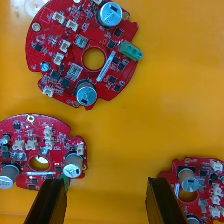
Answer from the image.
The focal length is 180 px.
From this vantage point, how far off is the board near x=40, y=153?
[A] 9.9 centimetres [B] 16.9 centimetres
B
what is distance between the point at x=29, y=181 and the board near x=40, y=153
[A] 2.9 centimetres [B] 2.0 centimetres [C] 4.1 centimetres [D] 1.4 centimetres
C
Which would the camera see as farther away: the point at x=122, y=96 or the point at x=102, y=188?
[A] the point at x=102, y=188 [B] the point at x=122, y=96
A
